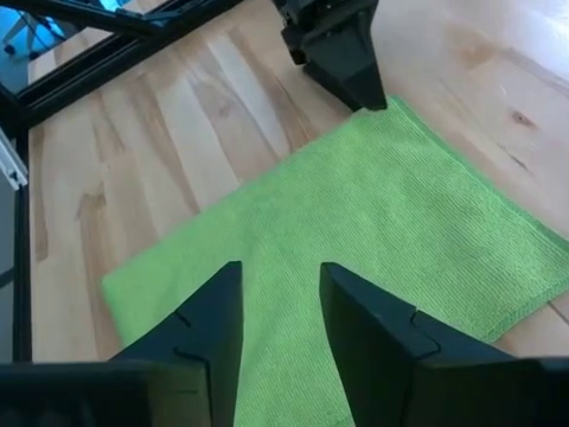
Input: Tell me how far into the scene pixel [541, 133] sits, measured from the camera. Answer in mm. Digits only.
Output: 302
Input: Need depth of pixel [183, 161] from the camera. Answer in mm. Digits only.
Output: 390
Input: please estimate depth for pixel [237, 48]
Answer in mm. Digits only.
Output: 463
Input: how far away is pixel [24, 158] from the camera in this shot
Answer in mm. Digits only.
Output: 477
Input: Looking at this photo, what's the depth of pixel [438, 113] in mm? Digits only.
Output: 335
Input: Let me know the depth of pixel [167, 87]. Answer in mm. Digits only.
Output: 465
